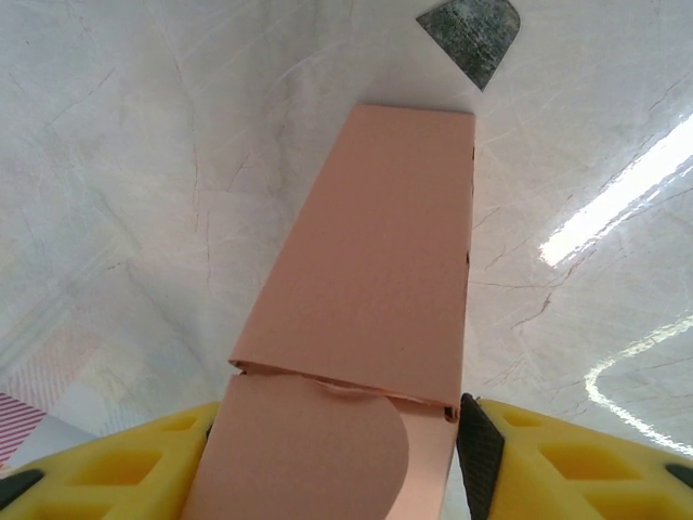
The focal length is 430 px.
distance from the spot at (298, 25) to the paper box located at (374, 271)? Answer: About 0.091 m.
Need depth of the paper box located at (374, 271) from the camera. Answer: About 0.086 m.
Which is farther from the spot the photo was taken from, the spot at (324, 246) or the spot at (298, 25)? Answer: The spot at (298, 25).
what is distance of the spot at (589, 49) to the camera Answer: About 0.113 m.
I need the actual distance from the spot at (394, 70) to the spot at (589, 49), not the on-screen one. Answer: About 0.054 m.
